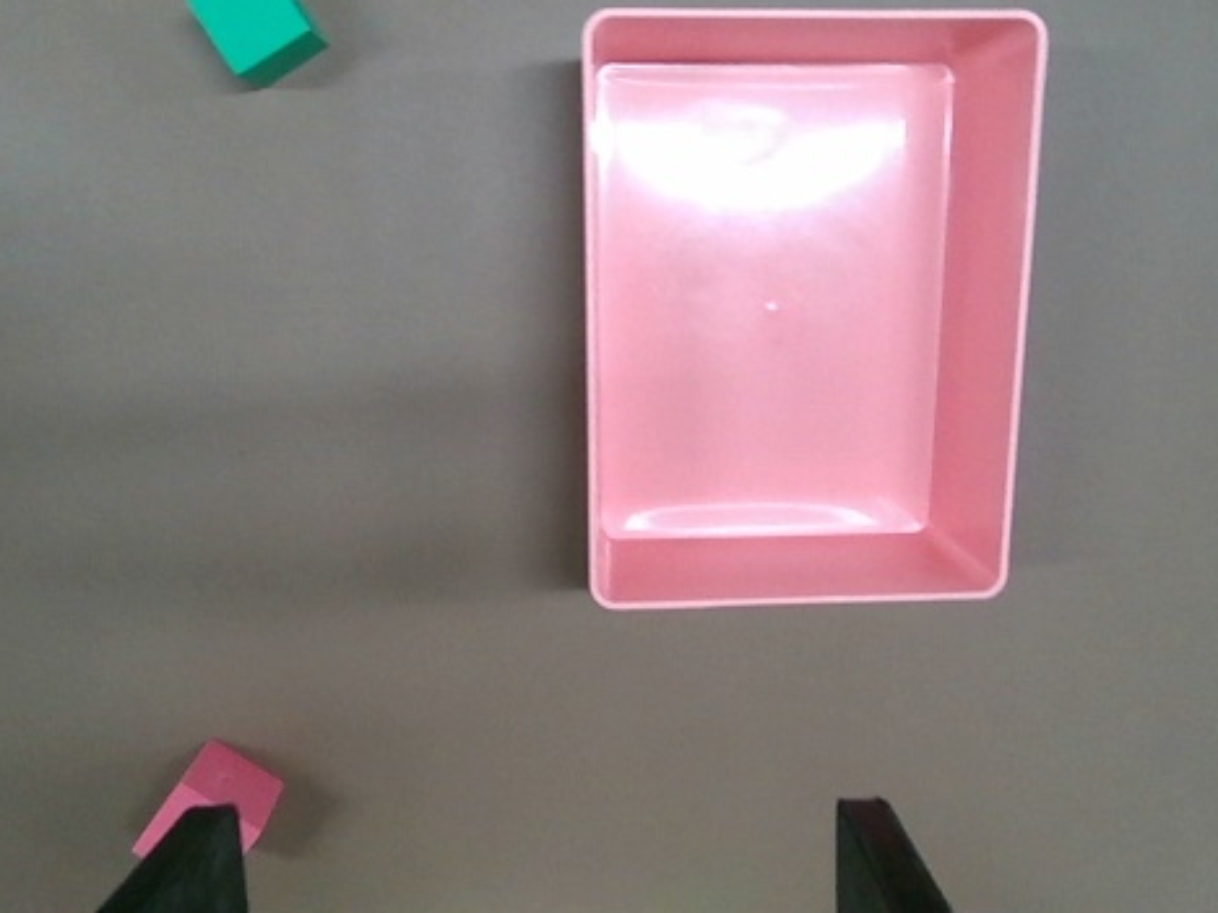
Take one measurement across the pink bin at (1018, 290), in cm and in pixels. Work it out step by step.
Physical size ≈ 32.5 cm
Edges: (815, 14), (815, 602)
Size in the image = 602 - 14 = 588 px
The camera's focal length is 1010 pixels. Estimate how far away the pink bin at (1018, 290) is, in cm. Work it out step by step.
Distance from the camera = focal length * physical size / size in the image = 1010 * 32.5 / 588 = 55.8 cm
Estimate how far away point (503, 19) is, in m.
0.596
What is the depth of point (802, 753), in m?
0.710
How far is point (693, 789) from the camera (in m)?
0.712
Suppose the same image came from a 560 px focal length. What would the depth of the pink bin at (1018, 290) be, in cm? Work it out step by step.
Distance from the camera = focal length * physical size / size in the image = 560 * 32.5 / 588 = 31.0 cm
